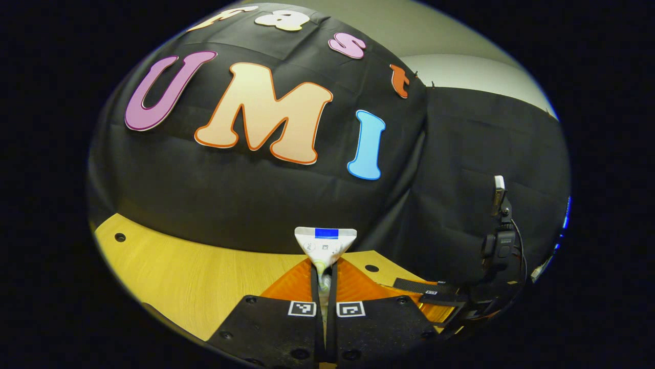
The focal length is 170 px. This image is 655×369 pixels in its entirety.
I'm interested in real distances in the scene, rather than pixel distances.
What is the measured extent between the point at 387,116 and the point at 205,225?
0.79 meters

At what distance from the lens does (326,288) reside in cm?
8.7

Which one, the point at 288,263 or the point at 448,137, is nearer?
the point at 288,263

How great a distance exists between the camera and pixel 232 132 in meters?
0.34

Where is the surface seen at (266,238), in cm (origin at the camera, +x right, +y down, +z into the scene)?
(-18.4, 16.7, 45.2)

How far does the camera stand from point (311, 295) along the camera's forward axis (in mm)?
73

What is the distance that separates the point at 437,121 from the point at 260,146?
2.816 ft

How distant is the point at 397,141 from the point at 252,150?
57.8 centimetres

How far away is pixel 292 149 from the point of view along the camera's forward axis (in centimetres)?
43.5

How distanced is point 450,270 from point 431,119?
2.856 ft

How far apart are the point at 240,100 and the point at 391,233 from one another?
82.9 cm

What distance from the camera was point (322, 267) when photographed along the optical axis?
0.11 m

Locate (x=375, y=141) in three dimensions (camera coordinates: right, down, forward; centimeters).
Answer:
(18.2, -20.9, 57.7)

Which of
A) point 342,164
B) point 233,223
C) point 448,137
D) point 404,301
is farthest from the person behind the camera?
point 448,137

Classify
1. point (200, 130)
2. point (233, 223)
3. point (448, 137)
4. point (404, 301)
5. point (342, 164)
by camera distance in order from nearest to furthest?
point (404, 301), point (200, 130), point (233, 223), point (342, 164), point (448, 137)

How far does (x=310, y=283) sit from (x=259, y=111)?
0.44 m

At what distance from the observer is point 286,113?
0.40 m

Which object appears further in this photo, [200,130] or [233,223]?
[233,223]

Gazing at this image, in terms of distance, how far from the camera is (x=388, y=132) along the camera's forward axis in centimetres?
60.8

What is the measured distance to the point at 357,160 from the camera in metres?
0.55

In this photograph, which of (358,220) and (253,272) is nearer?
(253,272)

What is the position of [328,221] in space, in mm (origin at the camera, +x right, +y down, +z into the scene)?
(5, 119, 539)

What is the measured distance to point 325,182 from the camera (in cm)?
50.5
